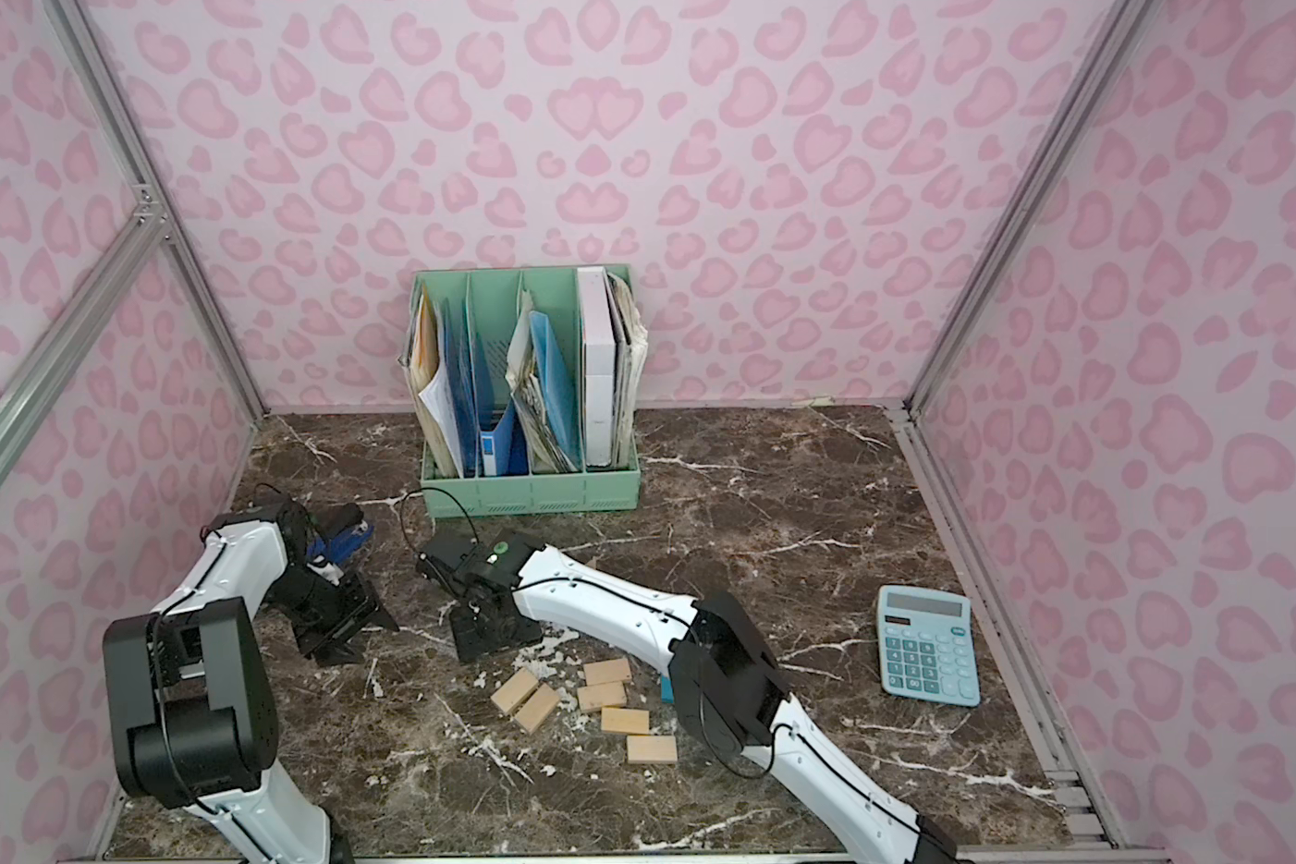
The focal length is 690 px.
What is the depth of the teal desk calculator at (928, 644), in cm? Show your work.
Edge pixels: (928, 589), (928, 700)
Actual size ≈ 15.1 cm
Apparent size = 700 − 589 = 111 px
Distance = focal length × actual size / apparent size = 690 × 15.1 / 111 = 93.9 cm
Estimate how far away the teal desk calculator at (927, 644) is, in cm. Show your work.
Edge pixels: (879, 644), (975, 644)
Actual size ≈ 12.8 cm
Apparent size = 975 − 879 = 96 px
Distance = focal length × actual size / apparent size = 690 × 12.8 / 96 = 92.0 cm
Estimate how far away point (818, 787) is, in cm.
62.7
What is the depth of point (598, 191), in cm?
97.9
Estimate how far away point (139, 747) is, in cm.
47.1
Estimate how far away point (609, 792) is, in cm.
82.6
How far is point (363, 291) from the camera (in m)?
1.087
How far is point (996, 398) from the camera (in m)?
1.079
